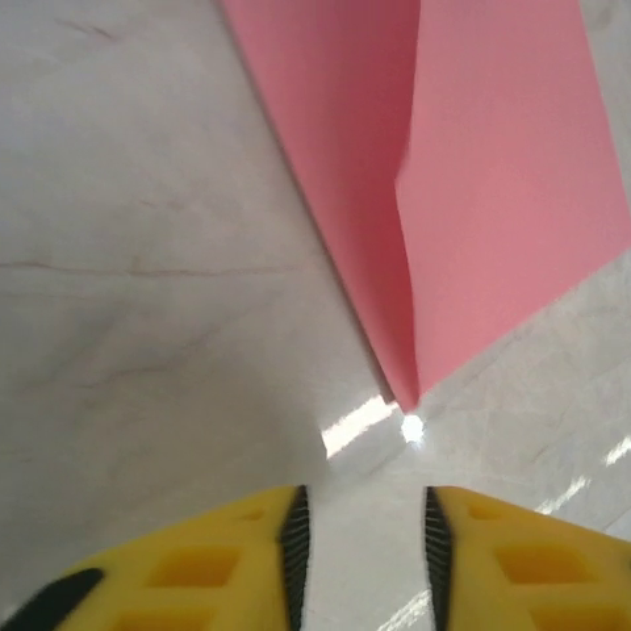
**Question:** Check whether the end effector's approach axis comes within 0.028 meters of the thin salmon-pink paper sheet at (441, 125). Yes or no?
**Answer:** No.

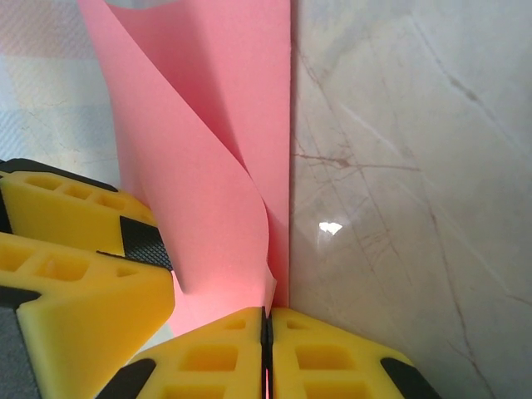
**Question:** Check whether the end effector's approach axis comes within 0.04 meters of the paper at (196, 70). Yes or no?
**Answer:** No.

